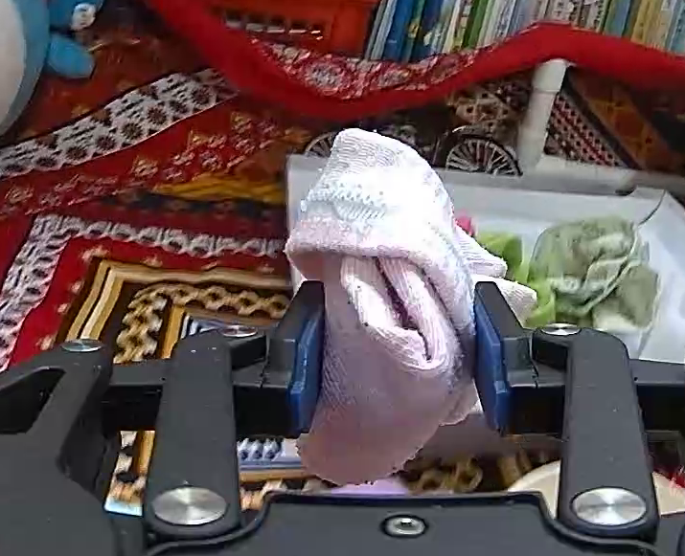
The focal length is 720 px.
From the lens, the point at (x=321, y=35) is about 19.9 in away.
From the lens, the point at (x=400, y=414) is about 5.2 in away.
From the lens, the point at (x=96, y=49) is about 19.3 in away.
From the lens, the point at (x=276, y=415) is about 4.0 in away.
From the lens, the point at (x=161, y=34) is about 18.7 in away.
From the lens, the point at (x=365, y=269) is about 5.2 in away.
